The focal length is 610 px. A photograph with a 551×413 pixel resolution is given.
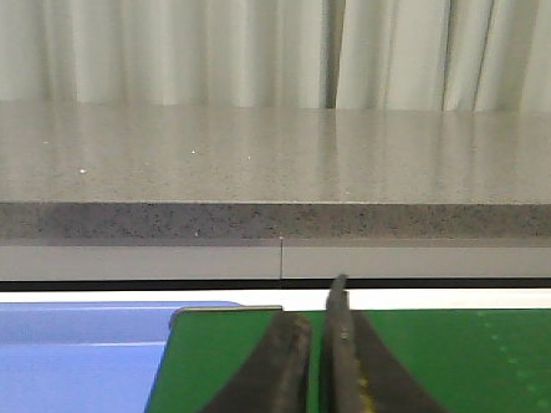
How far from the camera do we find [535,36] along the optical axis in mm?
1136

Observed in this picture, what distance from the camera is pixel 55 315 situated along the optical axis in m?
0.54

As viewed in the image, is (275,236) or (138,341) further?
(275,236)

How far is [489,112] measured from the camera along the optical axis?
1170 mm

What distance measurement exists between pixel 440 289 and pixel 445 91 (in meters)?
0.62

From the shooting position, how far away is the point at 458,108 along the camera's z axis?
3.798 feet

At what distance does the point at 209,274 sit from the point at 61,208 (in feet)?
0.52

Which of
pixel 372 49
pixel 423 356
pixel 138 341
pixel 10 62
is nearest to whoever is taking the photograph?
pixel 423 356

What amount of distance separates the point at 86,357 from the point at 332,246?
0.26 meters

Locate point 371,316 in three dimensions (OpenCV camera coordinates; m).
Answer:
(0.070, 0.080, 0.439)

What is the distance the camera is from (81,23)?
3.853ft

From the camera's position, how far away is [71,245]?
2.090 ft

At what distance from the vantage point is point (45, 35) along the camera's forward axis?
1.20 m

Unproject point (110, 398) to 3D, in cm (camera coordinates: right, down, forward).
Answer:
(-12.2, 14.2, 46.4)

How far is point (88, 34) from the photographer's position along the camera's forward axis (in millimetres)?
1182

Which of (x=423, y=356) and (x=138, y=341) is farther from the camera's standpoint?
(x=138, y=341)

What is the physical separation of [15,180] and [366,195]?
37.8 cm

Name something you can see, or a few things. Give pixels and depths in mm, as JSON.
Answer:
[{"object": "blue tray", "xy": [23, 391], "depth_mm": 475}]
